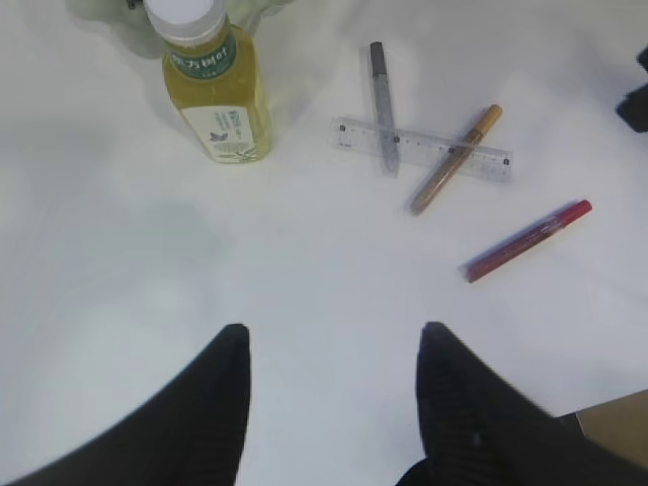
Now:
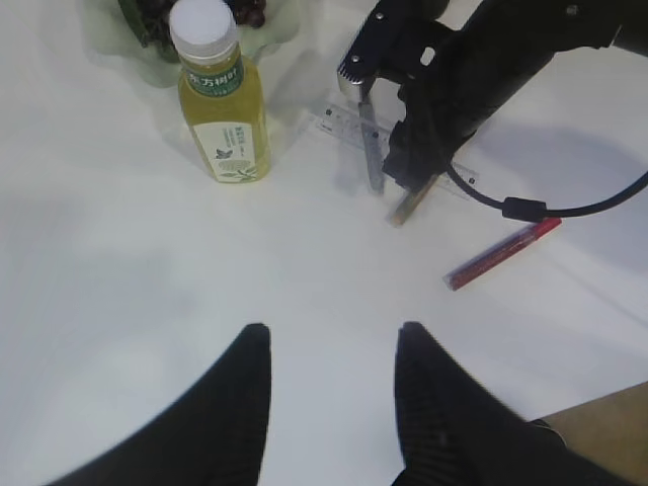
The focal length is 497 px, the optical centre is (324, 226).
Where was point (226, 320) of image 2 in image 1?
[225, 313]
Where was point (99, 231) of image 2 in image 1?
[89, 216]
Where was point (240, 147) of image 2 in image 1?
[236, 130]
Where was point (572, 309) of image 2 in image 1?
[599, 303]
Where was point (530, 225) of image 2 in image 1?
[557, 211]
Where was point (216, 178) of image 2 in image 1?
[212, 158]
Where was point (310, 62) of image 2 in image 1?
[316, 24]
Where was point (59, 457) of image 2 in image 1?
[55, 453]
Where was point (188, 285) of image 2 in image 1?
[185, 275]
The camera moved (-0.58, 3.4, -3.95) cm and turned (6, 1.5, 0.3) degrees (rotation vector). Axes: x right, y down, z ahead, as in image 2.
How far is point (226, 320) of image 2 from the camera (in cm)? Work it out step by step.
Same point in image 1: (225, 313)
Lens distortion: small
With the camera's turn undone = (225, 313) rotated by (-6, -1.5, -0.3) degrees = (209, 369)
Disparity in y = 369 - 320 = 49 px
Pixels from centre = 369 - 226 = 143 px
Depth = (focal length * move down - pixels from centre * move ahead) / disparity = (497 * 3.4 - 143 * (-3.95)) / 49 = (1689.8 - (-564.85)) / 49 = 2254.65 / 49 = 46.0 cm
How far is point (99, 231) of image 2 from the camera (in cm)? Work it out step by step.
Same point in image 1: (89, 216)
Lens distortion: small
With the camera's turn undone = (89, 216) rotated by (-6, -1.5, -0.3) degrees = (72, 270)
Disparity in y = 270 - 231 = 39 px
Pixels from centre = 270 - 226 = 44 px
Depth = (focal length * move down - pixels from centre * move ahead) / disparity = (497 * 3.4 - 44 * (-3.95)) / 39 = (1689.8 - (-173.8)) / 39 = 1863.6 / 39 = 47.8 cm
